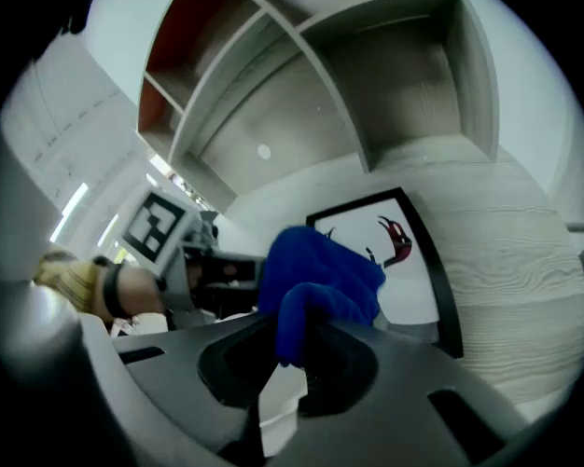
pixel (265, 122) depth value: 0.350 m.
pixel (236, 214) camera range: 0.528 m.
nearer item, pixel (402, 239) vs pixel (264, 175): Pixel (402, 239).
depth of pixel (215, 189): 0.602 m.
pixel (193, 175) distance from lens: 0.522 m.
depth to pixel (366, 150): 0.250 m.
